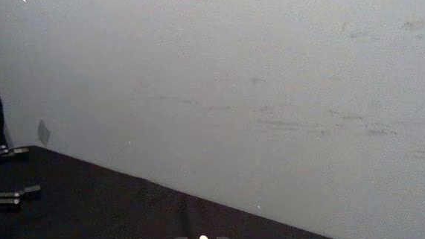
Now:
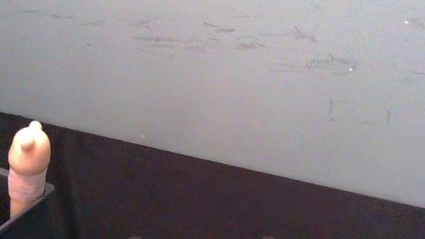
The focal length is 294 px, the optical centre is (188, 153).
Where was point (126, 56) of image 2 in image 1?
[248, 136]
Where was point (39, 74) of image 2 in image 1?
[166, 146]
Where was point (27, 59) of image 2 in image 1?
[158, 134]
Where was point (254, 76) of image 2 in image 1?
[384, 160]
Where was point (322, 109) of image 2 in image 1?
out of view
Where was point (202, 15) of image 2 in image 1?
[328, 104]
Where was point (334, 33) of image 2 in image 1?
out of view
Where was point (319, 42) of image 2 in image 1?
out of view
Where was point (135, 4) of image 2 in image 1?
[261, 93]
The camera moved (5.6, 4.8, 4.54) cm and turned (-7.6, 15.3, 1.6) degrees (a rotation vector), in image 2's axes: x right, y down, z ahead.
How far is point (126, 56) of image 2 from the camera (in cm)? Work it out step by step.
Match in image 1: (248, 136)
Lens distortion: small
Corrected for the turn = (248, 136) rotated by (7.6, -15.3, -1.6) degrees = (168, 96)
Shift in x = 168 - 126 = 42 px
Pixels from centre = 168 - 188 = -20 px
Depth = (focal length * move right - pixels from centre * move ahead) / shift = (294 * 5.6 - (-20) * 4.54) / 42 = (1646.4 - (-90.8)) / 42 = 1737.2 / 42 = 41.4 cm
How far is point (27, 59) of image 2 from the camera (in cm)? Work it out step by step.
Match in image 1: (158, 134)
Lens distortion: small
Corrected for the turn = (158, 134) rotated by (7.6, -15.3, -1.6) degrees = (72, 93)
Shift in x = 72 - 27 = 45 px
Pixels from centre = 72 - 188 = -116 px
Depth = (focal length * move right - pixels from centre * move ahead) / shift = (294 * 5.6 - (-116) * 4.54) / 45 = (1646.4 - (-526.64)) / 45 = 2173.04 / 45 = 48.3 cm
